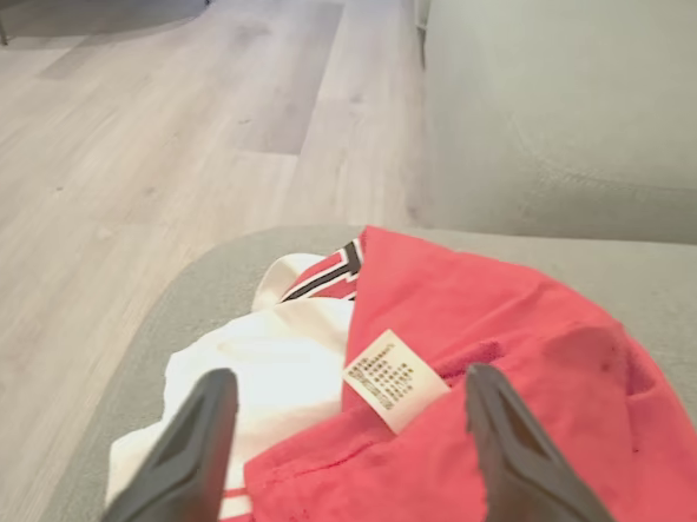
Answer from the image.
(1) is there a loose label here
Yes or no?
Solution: yes
